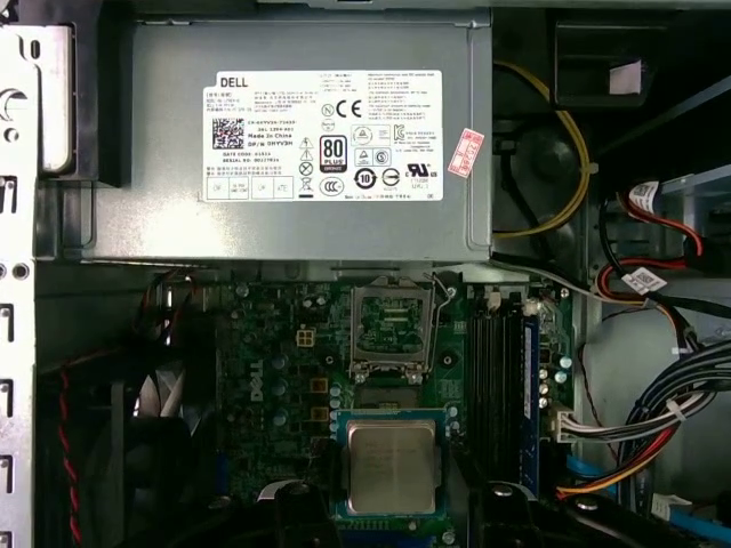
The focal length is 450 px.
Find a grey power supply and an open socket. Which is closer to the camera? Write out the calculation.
Grey power supply: at (310, 137), depth ≈ 14.6 cm
Open socket: at (392, 324), depth ≈ 28.8 cm
Compare the depths: 14.6 < 28.8
Closer to the camera: grey power supply
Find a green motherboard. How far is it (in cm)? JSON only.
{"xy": [274, 355], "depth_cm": 28.5}
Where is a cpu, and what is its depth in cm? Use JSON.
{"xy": [390, 466], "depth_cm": 15.1}
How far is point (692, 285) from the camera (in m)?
0.20
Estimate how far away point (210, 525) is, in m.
0.09
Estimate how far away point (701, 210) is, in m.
0.29
